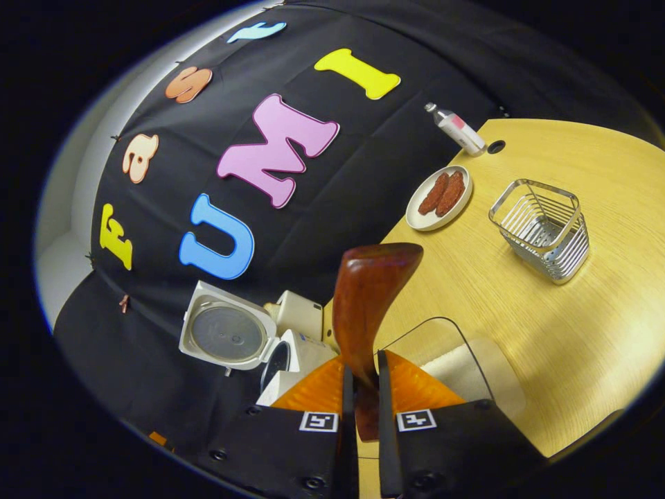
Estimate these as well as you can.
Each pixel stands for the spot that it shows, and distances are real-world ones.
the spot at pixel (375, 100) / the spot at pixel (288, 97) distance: 0.285 meters.
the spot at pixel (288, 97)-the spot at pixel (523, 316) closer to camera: The spot at pixel (523, 316).
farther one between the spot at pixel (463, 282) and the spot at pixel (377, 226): The spot at pixel (377, 226).
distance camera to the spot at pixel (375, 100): 0.551 meters.
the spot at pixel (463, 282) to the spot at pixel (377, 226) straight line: 0.476 meters.
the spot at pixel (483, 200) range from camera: 0.351 meters.
